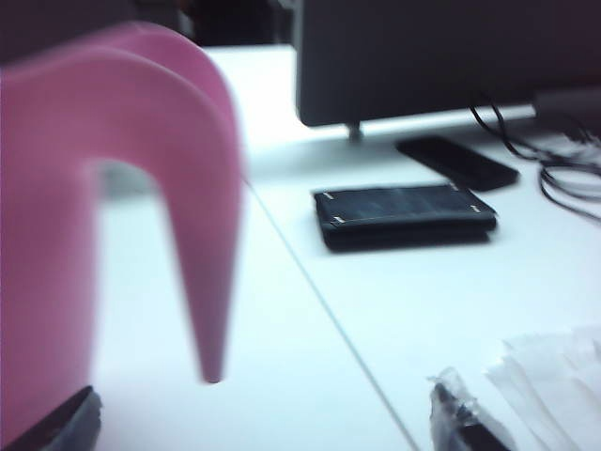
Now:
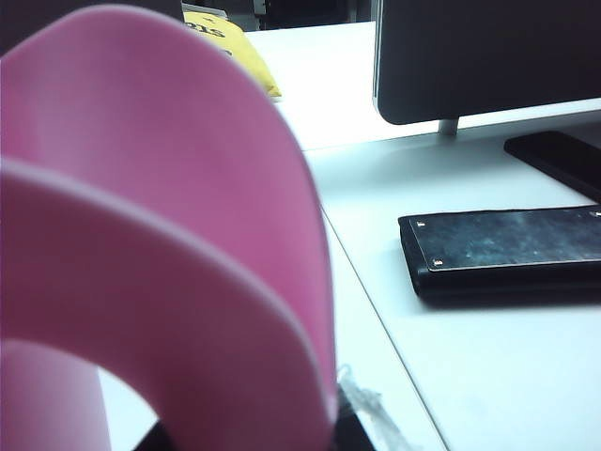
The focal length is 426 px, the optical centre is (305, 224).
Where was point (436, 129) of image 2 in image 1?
[346, 136]
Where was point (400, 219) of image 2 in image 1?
[313, 193]
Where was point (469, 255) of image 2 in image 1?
[361, 214]
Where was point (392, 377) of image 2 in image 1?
[306, 294]
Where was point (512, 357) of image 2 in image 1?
[389, 279]
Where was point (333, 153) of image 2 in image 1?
[261, 150]
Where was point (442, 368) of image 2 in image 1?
[341, 288]
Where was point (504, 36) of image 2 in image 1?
[394, 60]
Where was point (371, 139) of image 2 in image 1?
[292, 141]
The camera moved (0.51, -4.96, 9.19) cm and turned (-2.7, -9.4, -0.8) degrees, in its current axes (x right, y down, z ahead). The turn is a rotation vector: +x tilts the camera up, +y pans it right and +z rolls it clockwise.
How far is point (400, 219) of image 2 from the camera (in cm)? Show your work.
Match in image 1: (313, 193)
Lens distortion: small
Corrected for the turn = (313, 193) rotated by (2.7, 9.4, 0.8) degrees = (385, 173)
Parallax in y = 173 - 219 = -46 px
Pixels from centre = 173 - 224 = -51 px
Depth = (focal length · move down - pixels from centre · move ahead) / parallax = (426 · (-4.96) - (-51) · 9.19) / (-46) = (-2112.96 - (-468.69)) / (-46) = -1644.27 / (-46) = 35.7 cm
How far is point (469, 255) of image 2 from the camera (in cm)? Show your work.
Match in image 1: (361, 214)
Lens distortion: small
Corrected for the turn = (361, 214) rotated by (2.7, 9.4, 0.8) degrees = (435, 194)
Parallax in y = 194 - 255 = -61 px
Pixels from centre = 194 - 224 = -30 px
Depth = (focal length · move down - pixels from centre · move ahead) / parallax = (426 · (-4.96) - (-30) · 9.19) / (-61) = (-2112.96 - (-275.7)) / (-61) = -1837.26 / (-61) = 30.1 cm
